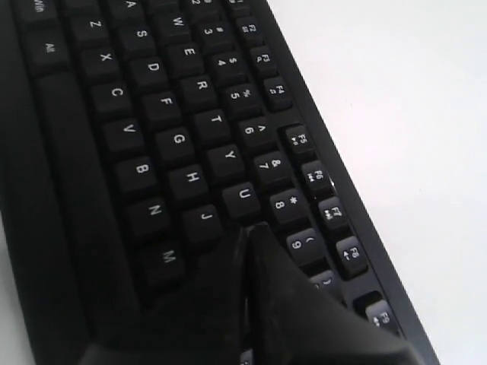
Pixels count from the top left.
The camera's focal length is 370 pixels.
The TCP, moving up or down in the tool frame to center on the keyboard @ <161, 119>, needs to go 3.6 centimeters up.
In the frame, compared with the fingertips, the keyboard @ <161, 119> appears higher.
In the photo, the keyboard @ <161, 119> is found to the left of the gripper.
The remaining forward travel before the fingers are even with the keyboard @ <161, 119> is 6.2 centimeters.
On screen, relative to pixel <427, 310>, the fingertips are higher.
